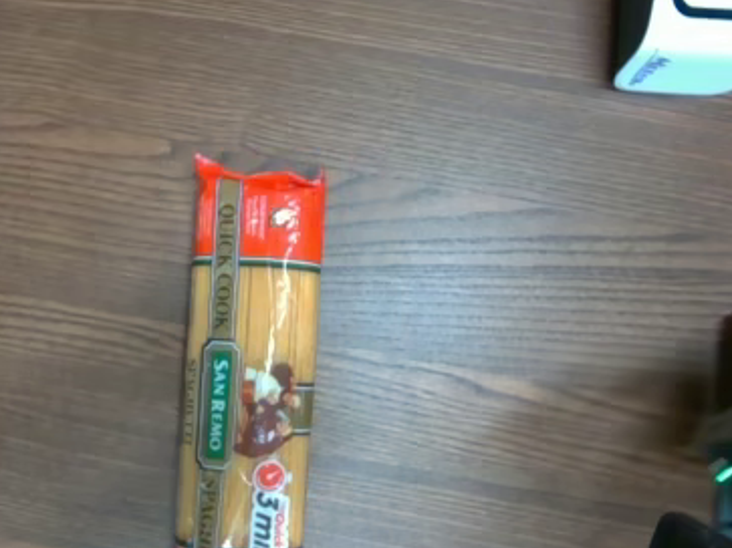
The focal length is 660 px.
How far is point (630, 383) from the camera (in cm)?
44.8
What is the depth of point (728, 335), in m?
0.450
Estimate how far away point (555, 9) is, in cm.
45.9
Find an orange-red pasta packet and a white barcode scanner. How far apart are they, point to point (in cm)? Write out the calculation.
Orange-red pasta packet: pixel (259, 232), depth ≈ 41.7 cm
White barcode scanner: pixel (706, 3), depth ≈ 39.0 cm
Offset across the image ≈ 30.3 cm
Depth offset = 41.7 − 39.0 = 2.7 cm
Straight-line distance = √(offset across the image² + depth offset²) = √(30.3² + 2.7²) = 30.4 cm
